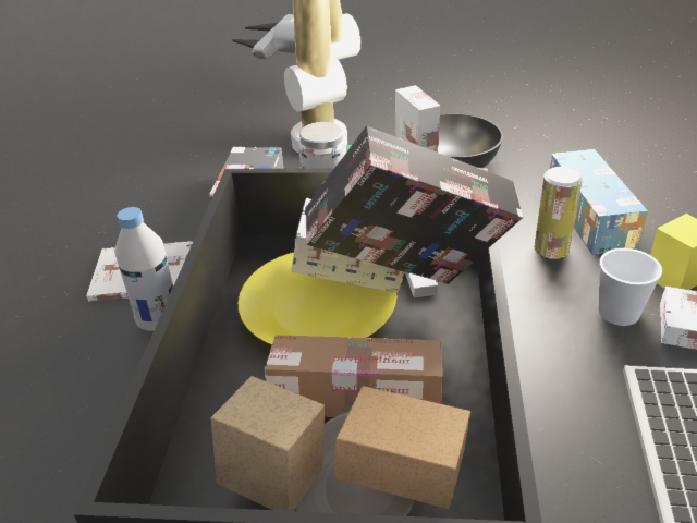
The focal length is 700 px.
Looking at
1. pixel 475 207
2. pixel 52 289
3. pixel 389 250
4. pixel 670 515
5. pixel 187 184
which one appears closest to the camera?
pixel 670 515

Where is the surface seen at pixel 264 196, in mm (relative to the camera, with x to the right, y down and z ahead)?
(-132, -101, 1093)

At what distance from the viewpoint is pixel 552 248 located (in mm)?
1043

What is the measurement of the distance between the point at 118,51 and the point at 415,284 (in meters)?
1.259

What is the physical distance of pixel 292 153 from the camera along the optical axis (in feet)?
4.474

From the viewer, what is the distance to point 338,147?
3.628 feet

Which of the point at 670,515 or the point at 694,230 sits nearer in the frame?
the point at 670,515

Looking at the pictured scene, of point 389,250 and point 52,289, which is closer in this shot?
point 389,250

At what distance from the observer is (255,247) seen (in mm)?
1112

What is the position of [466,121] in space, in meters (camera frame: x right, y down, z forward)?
(0.222, -0.264, 1.318)

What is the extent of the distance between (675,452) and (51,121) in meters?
1.363

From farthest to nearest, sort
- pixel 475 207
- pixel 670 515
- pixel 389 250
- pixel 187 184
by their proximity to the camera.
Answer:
pixel 187 184 → pixel 389 250 → pixel 475 207 → pixel 670 515

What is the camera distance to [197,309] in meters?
0.911

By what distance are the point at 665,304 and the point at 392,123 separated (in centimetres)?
70.5

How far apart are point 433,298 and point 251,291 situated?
26.0cm

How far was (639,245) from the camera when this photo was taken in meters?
1.077

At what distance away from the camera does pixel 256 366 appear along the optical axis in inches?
35.56

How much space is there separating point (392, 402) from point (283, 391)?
0.112m

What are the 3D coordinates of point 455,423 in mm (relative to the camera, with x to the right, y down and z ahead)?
(102, 153, 663)

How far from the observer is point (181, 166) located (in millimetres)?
1342

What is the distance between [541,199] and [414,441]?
508 millimetres

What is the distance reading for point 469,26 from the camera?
6.184 ft
